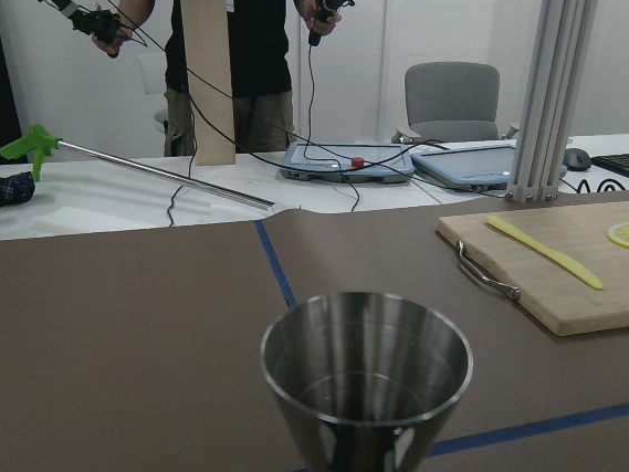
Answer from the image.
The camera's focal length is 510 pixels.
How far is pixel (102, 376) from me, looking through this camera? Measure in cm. I'd say 38.8 cm.
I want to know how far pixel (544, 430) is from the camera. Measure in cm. Its depth is about 34.4 cm.
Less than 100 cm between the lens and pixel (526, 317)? Yes
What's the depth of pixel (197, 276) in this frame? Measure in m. It's 0.527 m away.
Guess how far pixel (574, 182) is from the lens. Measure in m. Its depth is about 1.161 m.
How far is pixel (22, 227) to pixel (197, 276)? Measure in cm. Somewhere around 53.0 cm.
